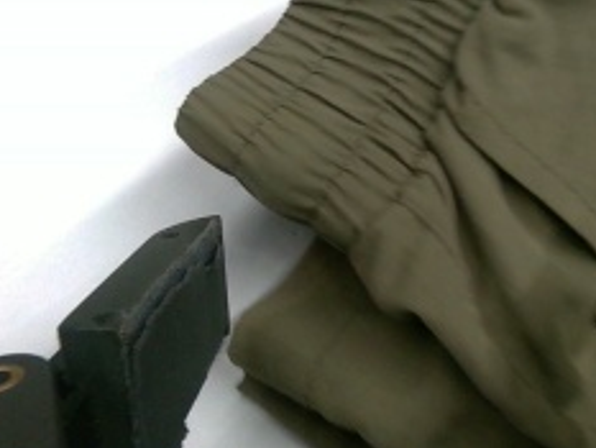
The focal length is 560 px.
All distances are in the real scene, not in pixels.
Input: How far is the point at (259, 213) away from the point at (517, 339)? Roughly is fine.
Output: Around 84 mm.
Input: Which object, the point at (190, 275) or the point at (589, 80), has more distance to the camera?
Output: Farther: the point at (589, 80)
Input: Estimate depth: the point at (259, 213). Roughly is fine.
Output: That's 165 mm.
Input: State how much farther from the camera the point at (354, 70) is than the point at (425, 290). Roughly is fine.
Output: Just about 35 mm.
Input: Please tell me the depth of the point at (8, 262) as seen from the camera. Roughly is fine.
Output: Somewhere near 154 mm.
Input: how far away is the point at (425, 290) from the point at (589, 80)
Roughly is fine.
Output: That's roughly 79 mm.
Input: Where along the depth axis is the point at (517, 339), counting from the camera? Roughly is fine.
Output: Close to 107 mm.
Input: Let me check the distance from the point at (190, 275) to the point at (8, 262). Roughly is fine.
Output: That's roughly 92 mm.
